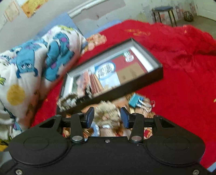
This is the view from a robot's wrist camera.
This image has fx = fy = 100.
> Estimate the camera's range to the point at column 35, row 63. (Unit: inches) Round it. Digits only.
15
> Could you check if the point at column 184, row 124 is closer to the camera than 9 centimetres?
Nope
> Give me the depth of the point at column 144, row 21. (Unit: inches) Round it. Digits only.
48
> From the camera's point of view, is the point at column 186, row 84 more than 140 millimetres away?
Yep
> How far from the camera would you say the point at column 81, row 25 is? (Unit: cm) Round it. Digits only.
107
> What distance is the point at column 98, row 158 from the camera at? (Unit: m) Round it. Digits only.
0.04
